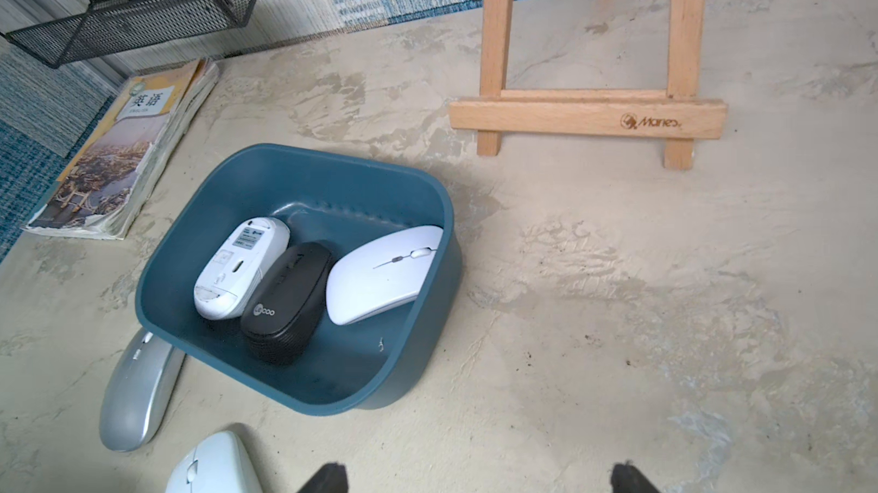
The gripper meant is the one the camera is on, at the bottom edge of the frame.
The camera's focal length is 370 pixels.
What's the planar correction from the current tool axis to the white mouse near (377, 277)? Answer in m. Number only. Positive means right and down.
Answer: [-0.079, 0.036]
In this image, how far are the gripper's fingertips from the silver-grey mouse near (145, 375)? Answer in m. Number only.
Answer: 0.353
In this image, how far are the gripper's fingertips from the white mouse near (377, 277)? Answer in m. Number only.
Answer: 0.208
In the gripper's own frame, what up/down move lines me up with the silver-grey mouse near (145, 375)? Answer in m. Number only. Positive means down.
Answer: 0.116
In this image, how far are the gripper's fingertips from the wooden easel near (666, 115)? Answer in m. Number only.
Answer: 0.242
